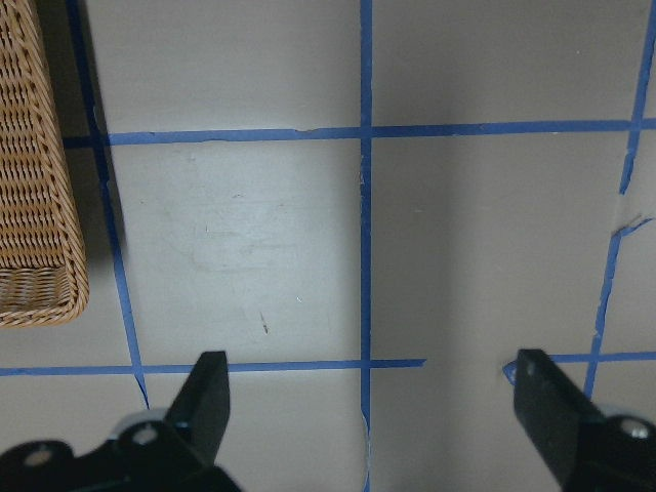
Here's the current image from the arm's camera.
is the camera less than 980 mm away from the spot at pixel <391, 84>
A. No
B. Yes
B
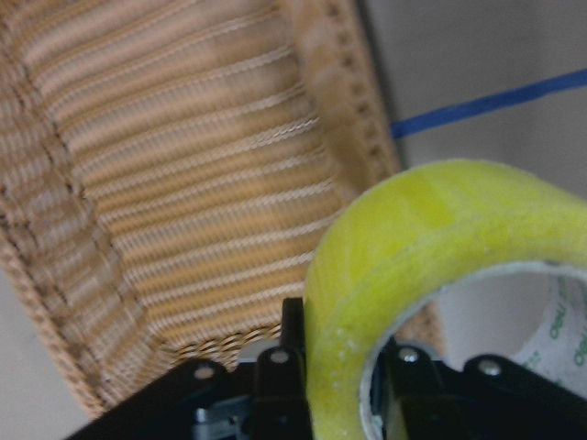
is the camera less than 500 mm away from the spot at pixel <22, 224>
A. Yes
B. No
A
